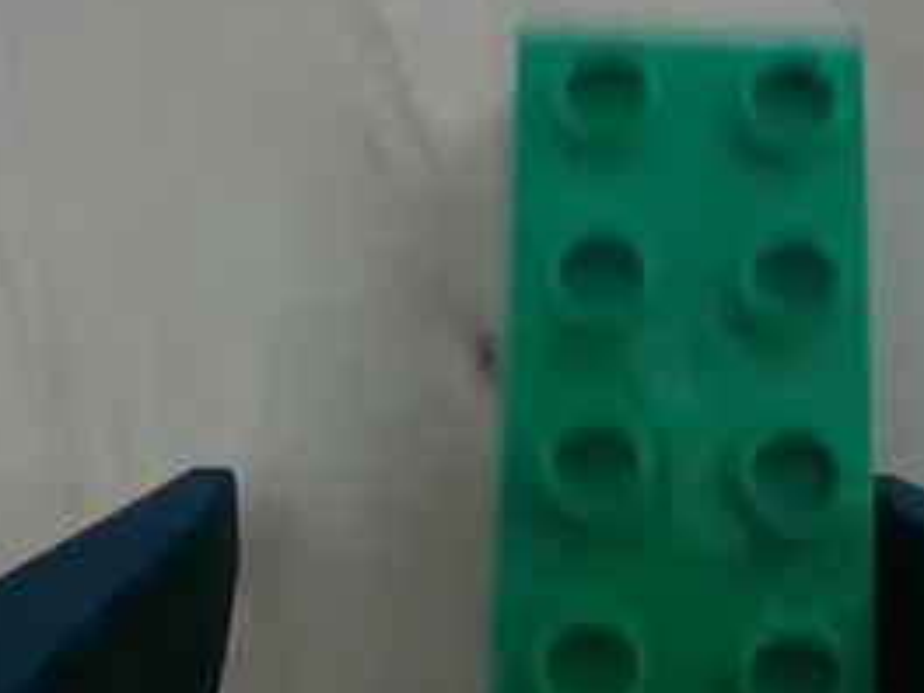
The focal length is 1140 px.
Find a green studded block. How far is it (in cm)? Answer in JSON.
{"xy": [680, 400], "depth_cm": 9.8}
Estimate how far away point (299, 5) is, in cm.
14.8
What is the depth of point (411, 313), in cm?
14.0
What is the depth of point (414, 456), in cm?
13.6
